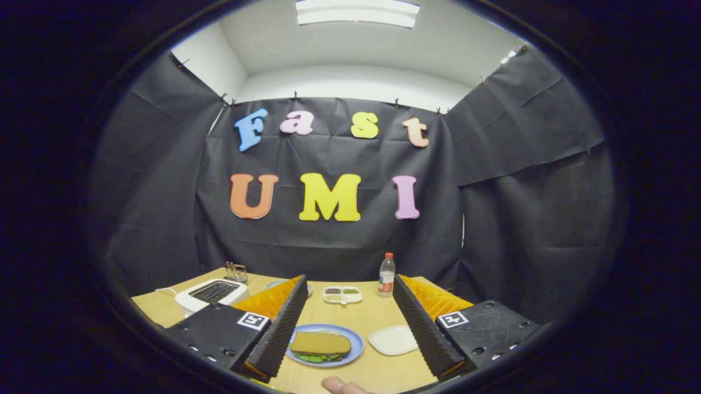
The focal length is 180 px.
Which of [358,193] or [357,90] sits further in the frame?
[357,90]

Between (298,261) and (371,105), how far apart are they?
4.345ft

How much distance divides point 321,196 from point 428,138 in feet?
2.996

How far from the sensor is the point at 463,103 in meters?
0.982

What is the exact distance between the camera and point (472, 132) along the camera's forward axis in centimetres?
95.1

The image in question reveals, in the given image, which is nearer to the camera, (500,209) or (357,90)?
(500,209)

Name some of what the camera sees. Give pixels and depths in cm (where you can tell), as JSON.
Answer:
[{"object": "blue plate", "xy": [356, 342]}, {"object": "white tray", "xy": [392, 340]}, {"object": "red cap", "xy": [389, 255], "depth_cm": 65.7}, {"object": "wooden table", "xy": [361, 317], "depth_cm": 47.8}, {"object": "white toaster", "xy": [211, 294]}, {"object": "small divided dish", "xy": [342, 295], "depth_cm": 63.6}]

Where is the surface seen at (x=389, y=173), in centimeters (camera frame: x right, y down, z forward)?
(21.3, -20.4, 109.6)

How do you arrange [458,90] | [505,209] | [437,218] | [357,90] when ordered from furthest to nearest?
1. [458,90]
2. [357,90]
3. [437,218]
4. [505,209]

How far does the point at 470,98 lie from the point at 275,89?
160.0 centimetres

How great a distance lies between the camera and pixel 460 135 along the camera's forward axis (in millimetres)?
1068

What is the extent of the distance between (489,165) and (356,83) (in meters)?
1.270

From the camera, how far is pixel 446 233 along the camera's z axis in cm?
103.0

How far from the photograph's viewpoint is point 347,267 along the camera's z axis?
3.147ft

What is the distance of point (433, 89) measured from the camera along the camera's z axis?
1.285 m

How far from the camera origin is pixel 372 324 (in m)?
0.427

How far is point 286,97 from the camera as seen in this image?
1.076 meters

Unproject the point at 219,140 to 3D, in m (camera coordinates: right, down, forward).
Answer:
(-0.975, -0.501, 0.899)
